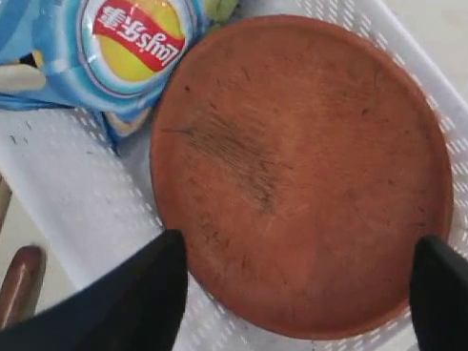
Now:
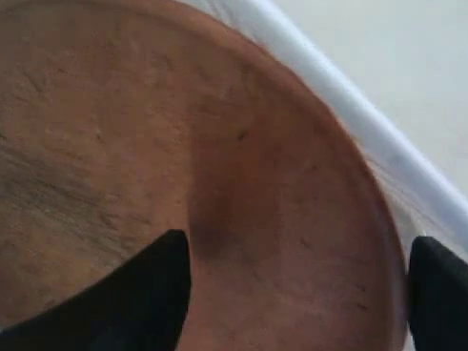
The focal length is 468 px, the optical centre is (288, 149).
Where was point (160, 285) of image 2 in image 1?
on the gripper
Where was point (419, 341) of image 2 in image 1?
on the gripper
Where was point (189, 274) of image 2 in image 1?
on the gripper
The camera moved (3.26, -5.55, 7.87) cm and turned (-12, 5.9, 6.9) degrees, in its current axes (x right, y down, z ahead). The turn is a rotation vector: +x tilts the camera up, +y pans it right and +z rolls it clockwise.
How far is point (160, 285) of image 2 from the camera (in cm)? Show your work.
Match in image 1: it moves with the camera, so can't triangulate
Depth ≈ 9.6 cm
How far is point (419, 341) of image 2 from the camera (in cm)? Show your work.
Match in image 1: it moves with the camera, so can't triangulate
Depth ≈ 11.0 cm
